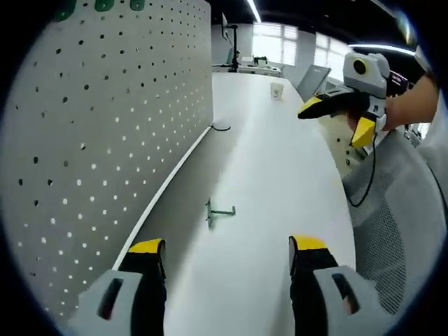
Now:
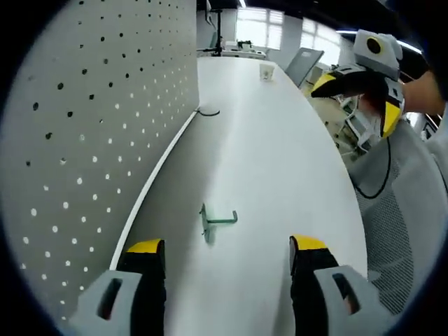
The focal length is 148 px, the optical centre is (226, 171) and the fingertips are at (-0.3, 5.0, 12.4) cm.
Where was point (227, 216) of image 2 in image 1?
[228, 209]
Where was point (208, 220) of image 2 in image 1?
[212, 210]
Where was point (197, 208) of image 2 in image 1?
[203, 202]
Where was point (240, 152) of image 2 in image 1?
[245, 162]
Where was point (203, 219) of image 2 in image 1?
[208, 209]
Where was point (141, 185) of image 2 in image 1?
[153, 192]
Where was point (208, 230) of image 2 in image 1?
[211, 218]
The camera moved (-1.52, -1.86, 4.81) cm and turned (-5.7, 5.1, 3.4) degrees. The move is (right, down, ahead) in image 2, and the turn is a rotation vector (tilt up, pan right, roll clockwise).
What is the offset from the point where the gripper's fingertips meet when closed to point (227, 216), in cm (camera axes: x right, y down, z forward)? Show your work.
Match in image 1: (228, 209)
Lens distortion: small
Corrected for the turn = (228, 209) rotated by (5.7, -5.1, -3.4) degrees = (217, 194)
Shift in y = 194 - 216 = -22 px
Pixels from centre = 194 - 171 = 23 px
Depth = (focal length · move down - pixels from centre · move ahead) / shift = (148 · (-1.86) - 23 · 4.81) / (-22) = (-275.28 - 110.63) / (-22) = -385.91 / (-22) = 17.5 cm
Right of the camera ≈ 0.2 cm
Down from the camera ≈ 5.5 cm
Offset = (right, down, depth) - fingertips = (0.2, 5.5, 17.5) - (-0.3, 5.0, 12.4) = (0.5, 0.5, 5.1) cm
Between the fingers? no
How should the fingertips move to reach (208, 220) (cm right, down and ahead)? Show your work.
Match in image 1: (212, 210)
Lens distortion: small
Corrected for the turn = (212, 210) rotated by (5.7, -5.1, -3.4) degrees = (201, 196)
Shift in y = 196 - 220 = -24 px
Pixels from centre = 196 - 171 = 25 px
Depth = (focal length · move down - pixels from centre · move ahead) / shift = (148 · (-1.86) - 25 · 4.81) / (-24) = (-275.28 - 120.25) / (-24) = -395.53 / (-24) = 16.5 cm
Right of the camera ≈ -2.1 cm
Down from the camera ≈ 5.7 cm
Offset = (right, down, depth) - fingertips = (-2.1, 5.7, 16.5) - (-0.3, 5.0, 12.4) = (-1.8, 0.7, 4.1) cm
Between the fingers? no
